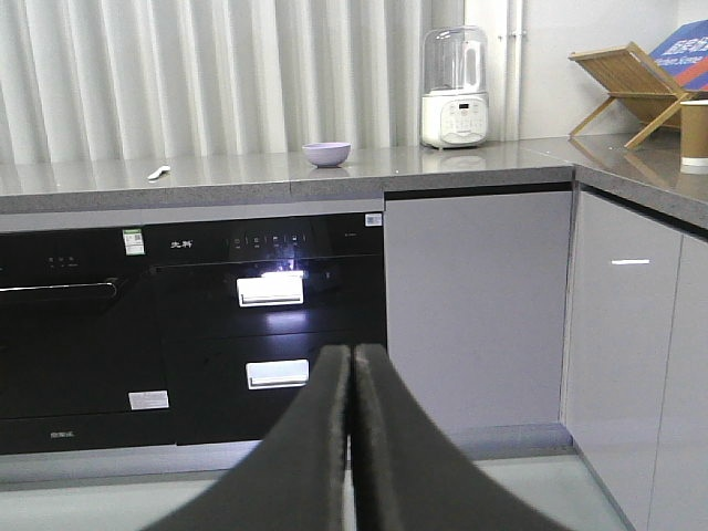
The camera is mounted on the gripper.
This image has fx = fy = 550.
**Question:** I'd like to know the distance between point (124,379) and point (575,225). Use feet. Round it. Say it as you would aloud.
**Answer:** Four feet.

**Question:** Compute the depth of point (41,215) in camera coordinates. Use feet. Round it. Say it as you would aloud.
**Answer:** Four feet.

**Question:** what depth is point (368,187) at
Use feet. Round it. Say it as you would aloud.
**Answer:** Four feet.

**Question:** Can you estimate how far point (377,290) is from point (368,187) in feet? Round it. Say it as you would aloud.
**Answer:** One foot.

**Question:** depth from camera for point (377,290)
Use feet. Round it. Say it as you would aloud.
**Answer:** Five feet.

